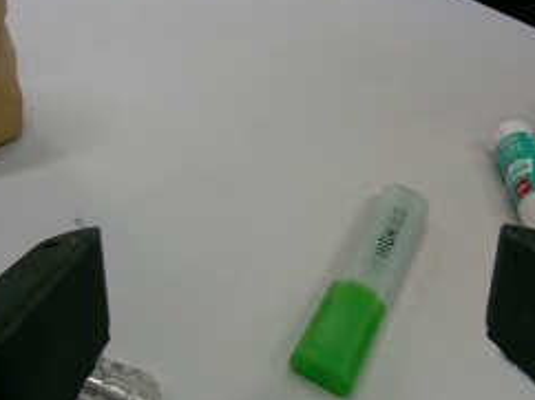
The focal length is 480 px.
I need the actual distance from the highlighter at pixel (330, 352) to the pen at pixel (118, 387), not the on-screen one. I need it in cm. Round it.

7 centimeters

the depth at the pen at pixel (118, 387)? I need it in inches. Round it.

6 inches

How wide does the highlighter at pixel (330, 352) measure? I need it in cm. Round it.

2 centimeters

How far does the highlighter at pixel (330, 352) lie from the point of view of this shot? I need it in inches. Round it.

6 inches

